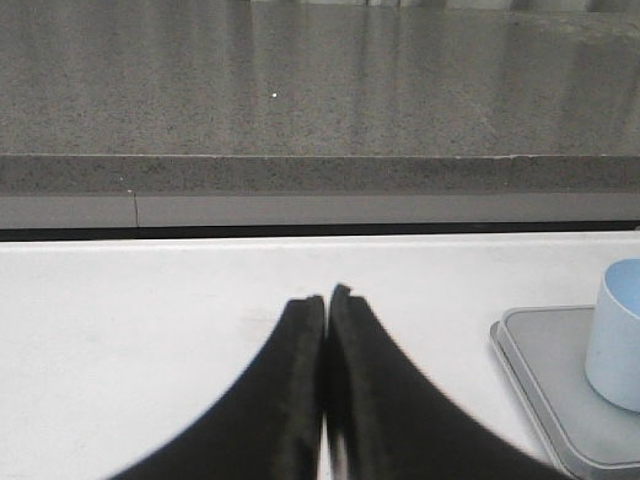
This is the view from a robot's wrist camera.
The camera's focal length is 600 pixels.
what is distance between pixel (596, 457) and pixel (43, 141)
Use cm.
approx 52.1 cm
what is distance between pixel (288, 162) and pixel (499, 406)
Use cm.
approx 28.2 cm
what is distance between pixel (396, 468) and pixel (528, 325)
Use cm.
approx 44.7 cm
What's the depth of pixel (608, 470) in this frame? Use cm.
I'd estimate 37.9 cm.
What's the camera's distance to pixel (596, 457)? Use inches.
The camera is 15.2 in from pixel (596, 457).
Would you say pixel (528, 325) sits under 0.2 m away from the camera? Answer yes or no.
No.
